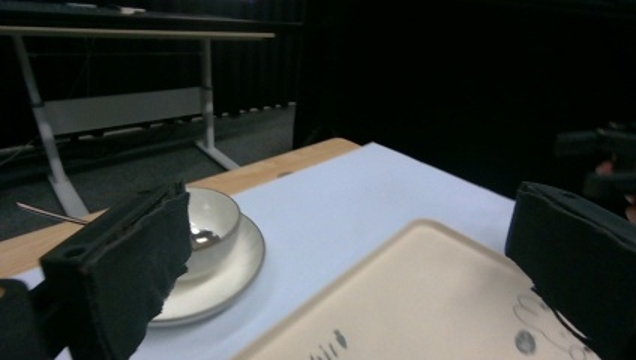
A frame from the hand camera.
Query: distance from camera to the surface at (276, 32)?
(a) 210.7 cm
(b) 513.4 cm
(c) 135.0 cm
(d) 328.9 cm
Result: c
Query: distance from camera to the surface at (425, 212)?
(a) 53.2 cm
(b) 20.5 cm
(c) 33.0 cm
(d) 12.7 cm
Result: a
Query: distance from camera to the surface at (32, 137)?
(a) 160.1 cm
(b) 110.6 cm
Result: a
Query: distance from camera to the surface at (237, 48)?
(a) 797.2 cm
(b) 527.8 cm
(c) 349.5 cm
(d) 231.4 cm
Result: d
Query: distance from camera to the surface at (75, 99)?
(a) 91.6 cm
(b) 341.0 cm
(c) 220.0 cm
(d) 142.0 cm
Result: d
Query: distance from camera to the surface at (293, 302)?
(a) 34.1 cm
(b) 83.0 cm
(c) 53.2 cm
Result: a
